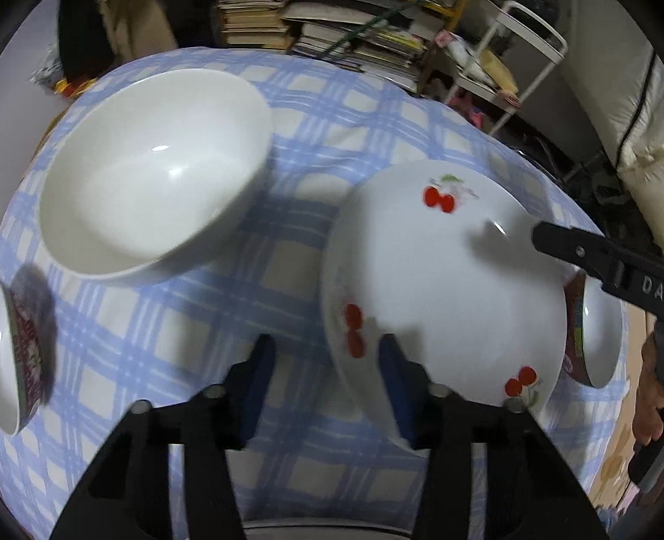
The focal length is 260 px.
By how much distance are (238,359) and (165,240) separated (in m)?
0.084

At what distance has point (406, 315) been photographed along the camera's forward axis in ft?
0.490

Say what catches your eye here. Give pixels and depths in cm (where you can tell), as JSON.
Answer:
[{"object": "white cherry-print plate", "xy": [447, 290], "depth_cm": 15.9}, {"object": "blue checked tablecloth", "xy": [195, 320], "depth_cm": 12.6}, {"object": "large white bowl", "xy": [153, 166], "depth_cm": 13.3}, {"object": "small patterned bowl", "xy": [16, 358]}]

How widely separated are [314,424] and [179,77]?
0.711 ft

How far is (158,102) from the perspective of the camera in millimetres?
112

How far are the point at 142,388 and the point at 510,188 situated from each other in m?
0.325

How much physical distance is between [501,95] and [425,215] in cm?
61.5

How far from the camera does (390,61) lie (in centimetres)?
63.5

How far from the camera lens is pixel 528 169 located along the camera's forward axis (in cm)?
21.9

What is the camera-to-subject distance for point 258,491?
0.350 ft

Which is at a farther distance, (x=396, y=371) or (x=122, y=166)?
(x=122, y=166)

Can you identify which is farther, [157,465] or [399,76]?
[399,76]

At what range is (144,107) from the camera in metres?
0.109

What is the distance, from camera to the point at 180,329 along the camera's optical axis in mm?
123

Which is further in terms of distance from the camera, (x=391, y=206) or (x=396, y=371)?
(x=391, y=206)

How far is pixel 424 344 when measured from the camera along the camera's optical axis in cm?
14.6

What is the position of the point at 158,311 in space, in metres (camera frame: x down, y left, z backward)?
(0.023, 0.097, -0.123)

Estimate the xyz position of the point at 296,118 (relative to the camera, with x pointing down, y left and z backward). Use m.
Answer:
(-0.115, 0.026, -0.175)
